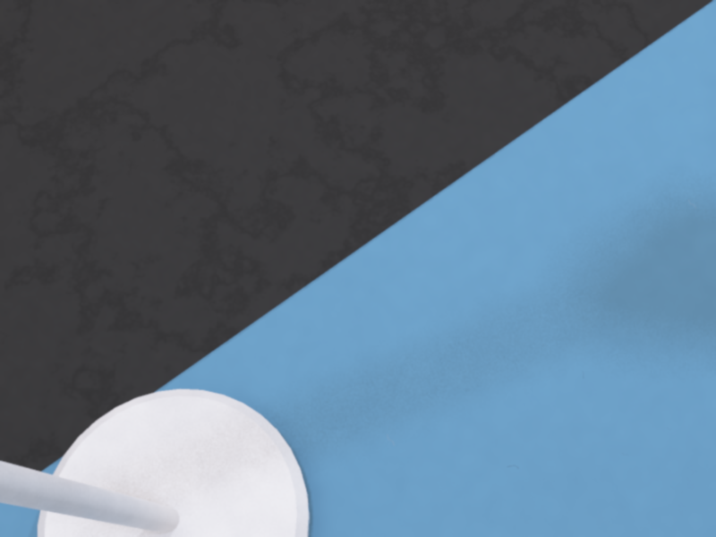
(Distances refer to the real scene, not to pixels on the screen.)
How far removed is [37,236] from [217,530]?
1.141 m

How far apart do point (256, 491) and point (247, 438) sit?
0.084ft

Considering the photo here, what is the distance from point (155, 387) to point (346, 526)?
0.953 metres

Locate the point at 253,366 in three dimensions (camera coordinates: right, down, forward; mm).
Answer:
(-53, 50, 439)

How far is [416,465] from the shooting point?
418 millimetres

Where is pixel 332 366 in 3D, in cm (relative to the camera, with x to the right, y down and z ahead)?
(-1.3, 5.0, 43.9)

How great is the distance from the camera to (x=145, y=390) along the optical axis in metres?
1.305

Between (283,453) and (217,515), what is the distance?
0.132 feet

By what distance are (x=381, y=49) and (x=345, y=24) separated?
0.289 feet

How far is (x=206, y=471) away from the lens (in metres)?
0.399

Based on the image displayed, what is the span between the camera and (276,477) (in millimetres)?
398

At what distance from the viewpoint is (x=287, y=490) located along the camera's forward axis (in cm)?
39.5

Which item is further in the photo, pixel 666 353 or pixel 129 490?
pixel 666 353

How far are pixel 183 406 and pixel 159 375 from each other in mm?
934

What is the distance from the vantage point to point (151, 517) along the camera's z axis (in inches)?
14.19

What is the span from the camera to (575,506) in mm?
409

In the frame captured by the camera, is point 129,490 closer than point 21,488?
No

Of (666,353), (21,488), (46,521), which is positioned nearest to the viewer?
(21,488)

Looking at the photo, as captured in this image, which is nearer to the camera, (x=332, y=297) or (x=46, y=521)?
(x=46, y=521)

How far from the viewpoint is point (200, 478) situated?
1.305 ft

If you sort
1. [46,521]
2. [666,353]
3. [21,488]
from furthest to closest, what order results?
[666,353]
[46,521]
[21,488]

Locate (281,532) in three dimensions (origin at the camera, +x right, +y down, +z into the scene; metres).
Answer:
(-0.034, 0.119, 0.387)

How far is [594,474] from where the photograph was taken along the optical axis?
415 mm
